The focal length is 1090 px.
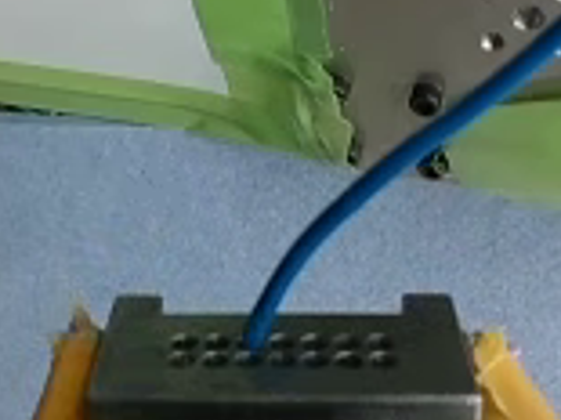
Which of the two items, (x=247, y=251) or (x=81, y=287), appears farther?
(x=81, y=287)

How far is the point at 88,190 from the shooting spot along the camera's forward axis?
1.454ft

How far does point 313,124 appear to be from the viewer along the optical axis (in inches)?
14.58

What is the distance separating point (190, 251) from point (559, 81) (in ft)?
0.617

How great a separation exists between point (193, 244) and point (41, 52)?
0.105 meters

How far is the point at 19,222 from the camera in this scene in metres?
0.462

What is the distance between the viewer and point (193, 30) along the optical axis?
35.9cm

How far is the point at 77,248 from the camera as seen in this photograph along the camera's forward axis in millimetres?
466

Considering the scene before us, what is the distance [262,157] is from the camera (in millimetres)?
414

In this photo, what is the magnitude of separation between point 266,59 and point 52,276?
0.176m

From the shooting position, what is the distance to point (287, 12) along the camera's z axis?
335 millimetres

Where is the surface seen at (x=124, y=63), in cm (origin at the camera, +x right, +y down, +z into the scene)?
(-5.5, -5.2, 38.6)

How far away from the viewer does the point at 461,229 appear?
42.4 cm

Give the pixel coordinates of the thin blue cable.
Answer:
(551, 41)

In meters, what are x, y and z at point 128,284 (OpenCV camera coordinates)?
(-0.067, 0.033, 0.476)

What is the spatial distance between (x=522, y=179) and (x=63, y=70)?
170 millimetres

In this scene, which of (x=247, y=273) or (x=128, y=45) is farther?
(x=247, y=273)
